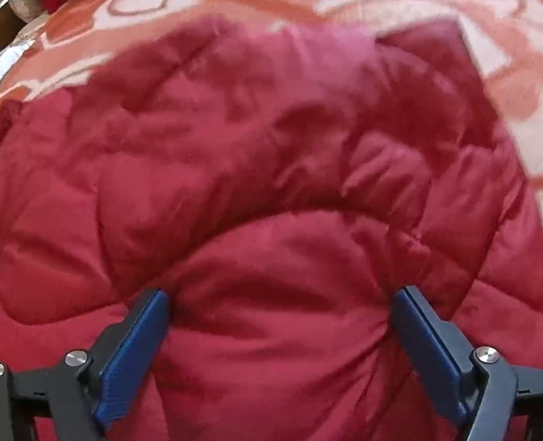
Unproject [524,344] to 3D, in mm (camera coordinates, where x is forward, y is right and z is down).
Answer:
(80, 87, 45)

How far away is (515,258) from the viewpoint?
93 millimetres

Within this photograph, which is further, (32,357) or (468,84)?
(468,84)

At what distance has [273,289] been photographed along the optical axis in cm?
10.1

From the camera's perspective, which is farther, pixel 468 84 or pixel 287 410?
pixel 468 84

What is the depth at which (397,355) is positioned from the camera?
9.8cm

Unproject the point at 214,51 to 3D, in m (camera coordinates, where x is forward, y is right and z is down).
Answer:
(0.160, -0.032, -0.094)

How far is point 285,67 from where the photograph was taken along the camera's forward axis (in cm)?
13.7

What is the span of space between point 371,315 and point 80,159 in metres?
0.154

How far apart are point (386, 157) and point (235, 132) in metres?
0.060

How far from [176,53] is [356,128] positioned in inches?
4.59

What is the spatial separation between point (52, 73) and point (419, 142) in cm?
63.9

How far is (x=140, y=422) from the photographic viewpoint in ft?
0.290

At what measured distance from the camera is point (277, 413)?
0.088 m

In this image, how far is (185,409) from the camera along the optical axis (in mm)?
92

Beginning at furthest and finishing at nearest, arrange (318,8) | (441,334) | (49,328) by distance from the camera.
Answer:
(318,8) → (49,328) → (441,334)

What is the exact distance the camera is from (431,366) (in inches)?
3.03

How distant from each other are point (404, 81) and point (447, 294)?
0.099 metres

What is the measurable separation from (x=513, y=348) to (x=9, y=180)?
0.284 m

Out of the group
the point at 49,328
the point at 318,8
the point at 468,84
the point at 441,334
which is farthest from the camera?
the point at 318,8

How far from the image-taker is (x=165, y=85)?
0.522 ft

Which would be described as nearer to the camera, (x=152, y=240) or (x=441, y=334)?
(x=441, y=334)

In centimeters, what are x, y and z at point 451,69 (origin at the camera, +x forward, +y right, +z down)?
(13.5, 9.4, -7.7)
